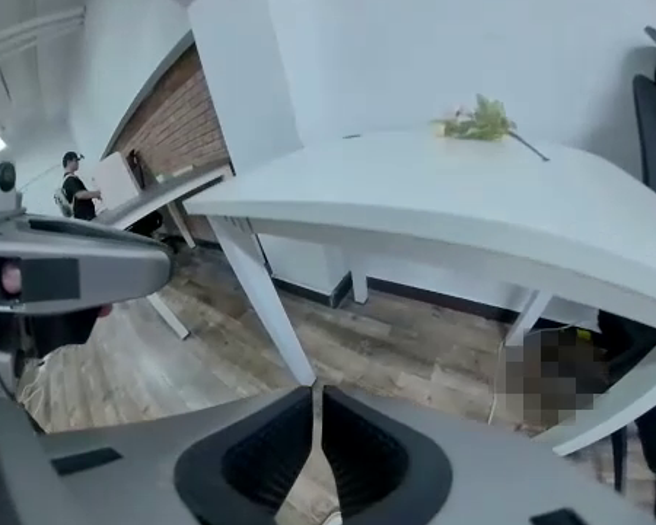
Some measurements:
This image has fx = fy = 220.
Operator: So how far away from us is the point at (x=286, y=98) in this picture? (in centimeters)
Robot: Roughly 62.1 centimeters from the viewpoint.
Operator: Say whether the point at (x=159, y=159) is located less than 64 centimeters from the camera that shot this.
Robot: No
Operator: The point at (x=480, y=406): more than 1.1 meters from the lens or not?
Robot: No
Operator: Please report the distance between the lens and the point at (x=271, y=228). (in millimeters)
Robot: The depth is 315 millimeters.
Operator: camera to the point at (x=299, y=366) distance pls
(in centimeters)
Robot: It's about 72.0 centimeters away.
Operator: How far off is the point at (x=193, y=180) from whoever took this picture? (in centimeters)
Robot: Somewhere near 100.4 centimeters.
